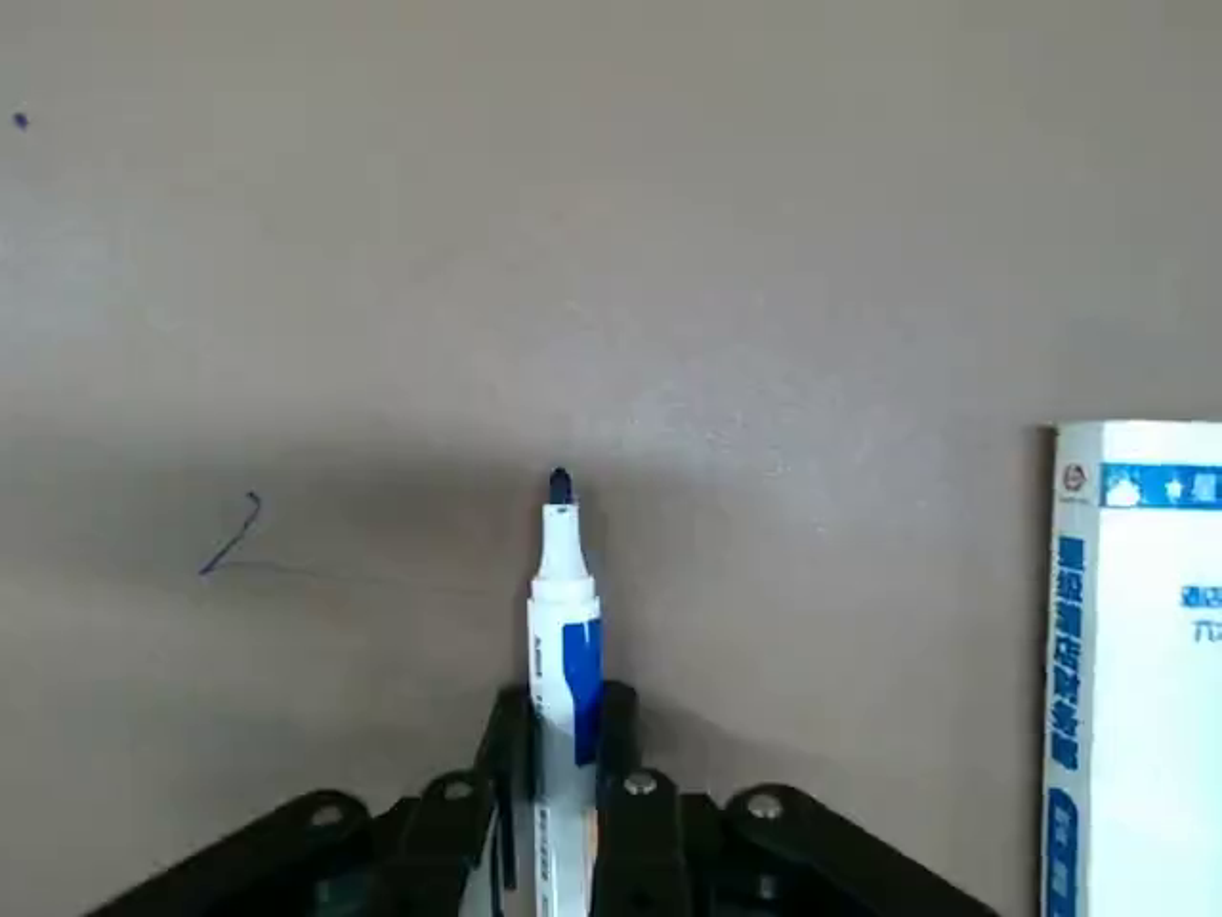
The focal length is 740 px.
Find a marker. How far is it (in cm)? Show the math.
Pixel: (562, 612)
Opposite edges: (531, 692), (600, 692)
Span in pixels = 600 - 531 = 69 px
Actual span ≈ 1.3 cm
Depth = focal length * actual span / span in pixels = 740 * 1.3 / 69 = 13.9 cm
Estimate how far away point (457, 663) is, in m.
0.156
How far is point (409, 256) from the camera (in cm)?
15.7
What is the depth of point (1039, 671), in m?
0.161
